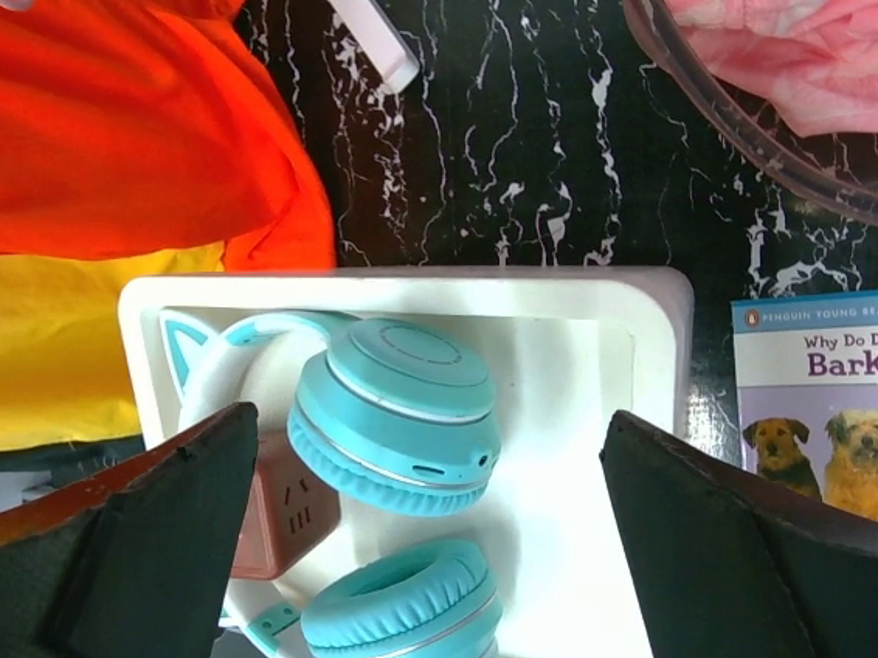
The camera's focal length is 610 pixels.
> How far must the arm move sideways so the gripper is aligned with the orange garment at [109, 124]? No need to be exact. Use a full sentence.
The left-right offset of the orange garment at [109, 124] with respect to the end effector is 231 millimetres to the left.
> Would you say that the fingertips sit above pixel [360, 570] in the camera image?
Yes.
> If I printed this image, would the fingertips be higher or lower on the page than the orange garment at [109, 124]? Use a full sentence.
The fingertips are lower in the image.
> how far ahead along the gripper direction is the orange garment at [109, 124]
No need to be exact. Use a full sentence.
The orange garment at [109, 124] lies ahead of the gripper tips, along the gripper axis, by 321 millimetres.
